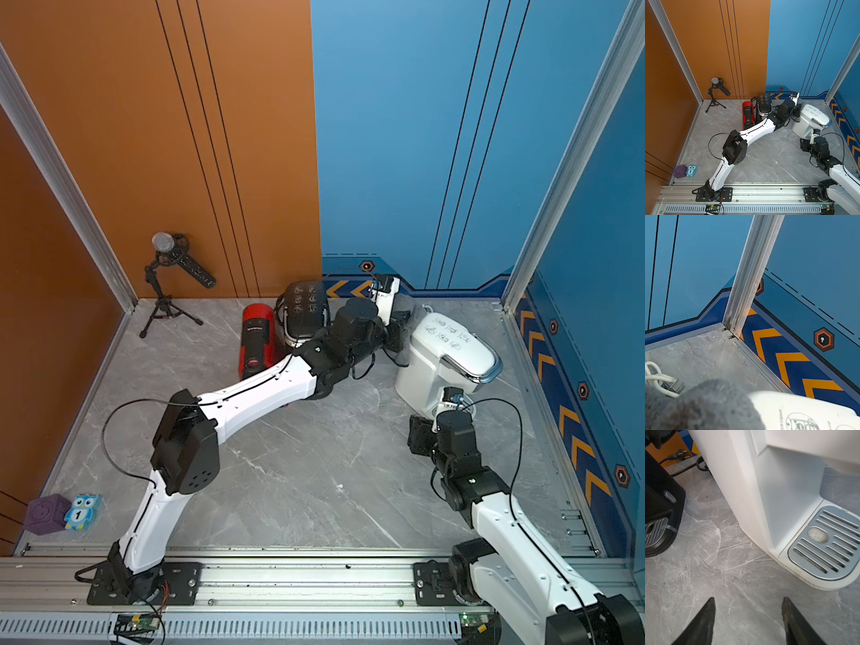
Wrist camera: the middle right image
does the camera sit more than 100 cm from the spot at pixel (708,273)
Nope
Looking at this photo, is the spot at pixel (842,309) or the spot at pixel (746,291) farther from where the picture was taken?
The spot at pixel (746,291)
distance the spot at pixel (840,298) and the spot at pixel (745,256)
22.3 cm
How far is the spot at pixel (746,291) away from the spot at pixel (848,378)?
28.8 cm
